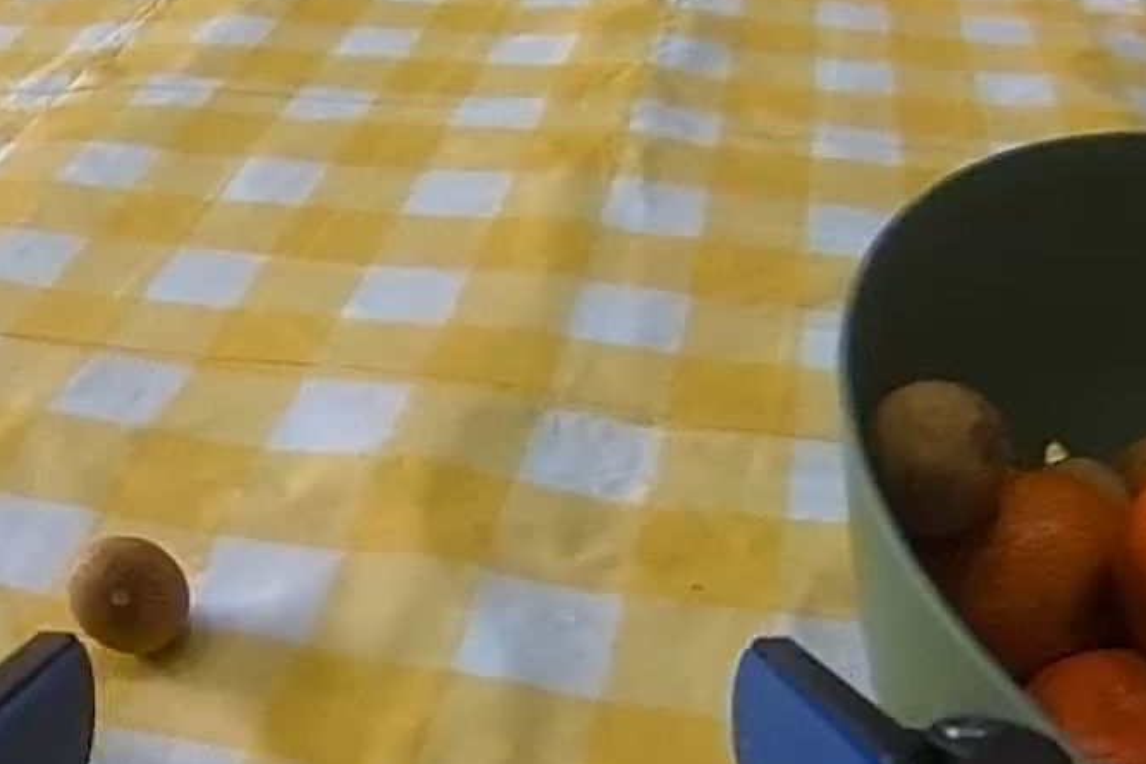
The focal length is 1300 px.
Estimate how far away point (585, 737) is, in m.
0.239
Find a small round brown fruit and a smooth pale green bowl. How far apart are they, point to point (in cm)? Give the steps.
Small round brown fruit: pixel (126, 591), depth ≈ 25.4 cm
Smooth pale green bowl: pixel (1121, 288), depth ≈ 25.9 cm
Gap across the image ≈ 22.5 cm
Depth gap = 25.9 − 25.4 = 0.5 cm
Total distance = √(gap across the image² + depth gap²) = √(22.5² + 0.5²) = 22.5 cm
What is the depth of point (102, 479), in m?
0.310
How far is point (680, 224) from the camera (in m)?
0.380
